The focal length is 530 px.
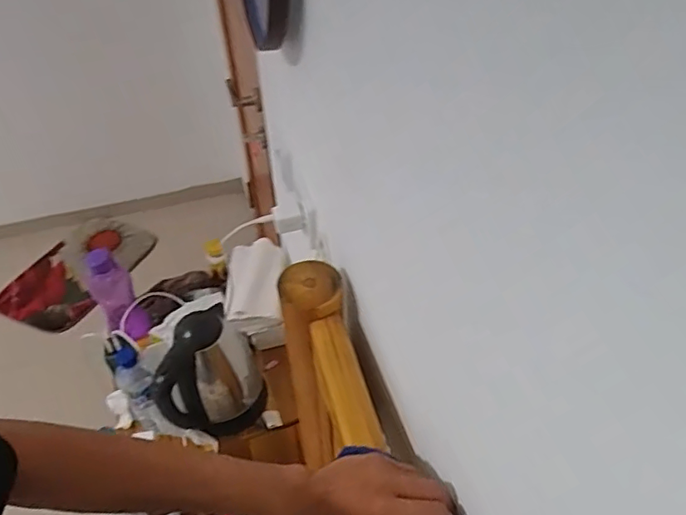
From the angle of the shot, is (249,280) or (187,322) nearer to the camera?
(187,322)

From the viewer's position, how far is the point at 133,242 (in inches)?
88.04

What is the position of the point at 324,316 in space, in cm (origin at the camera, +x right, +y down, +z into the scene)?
(-2.1, 6.7, 59.7)

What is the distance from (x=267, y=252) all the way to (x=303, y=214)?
0.413 metres

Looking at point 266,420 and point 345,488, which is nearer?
point 345,488

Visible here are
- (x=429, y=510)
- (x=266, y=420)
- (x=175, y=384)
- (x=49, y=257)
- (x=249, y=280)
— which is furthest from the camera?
(x=49, y=257)

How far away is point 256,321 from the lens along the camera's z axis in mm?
1068

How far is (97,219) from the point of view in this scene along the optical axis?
230.7 cm

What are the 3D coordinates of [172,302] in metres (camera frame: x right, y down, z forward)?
(-0.387, 0.103, 1.197)

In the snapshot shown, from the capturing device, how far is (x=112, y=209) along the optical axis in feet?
7.927

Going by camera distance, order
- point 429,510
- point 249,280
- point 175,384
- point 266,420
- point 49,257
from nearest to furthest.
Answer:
point 429,510, point 175,384, point 266,420, point 249,280, point 49,257

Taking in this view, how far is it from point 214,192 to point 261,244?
4.426 ft

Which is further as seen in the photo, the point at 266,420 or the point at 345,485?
the point at 266,420

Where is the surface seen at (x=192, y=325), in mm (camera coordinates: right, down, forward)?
(-264, 119, 925)

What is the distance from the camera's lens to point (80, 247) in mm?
2375

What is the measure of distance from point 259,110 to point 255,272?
0.350 meters

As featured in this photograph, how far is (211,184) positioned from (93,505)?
7.015 feet

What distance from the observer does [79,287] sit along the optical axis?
2072 millimetres

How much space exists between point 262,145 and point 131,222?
1.523 metres

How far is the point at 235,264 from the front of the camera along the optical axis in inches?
46.67

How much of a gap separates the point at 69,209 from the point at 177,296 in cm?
134.5

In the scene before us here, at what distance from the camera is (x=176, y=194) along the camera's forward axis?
94.78 inches

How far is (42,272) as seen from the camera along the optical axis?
2.119 m
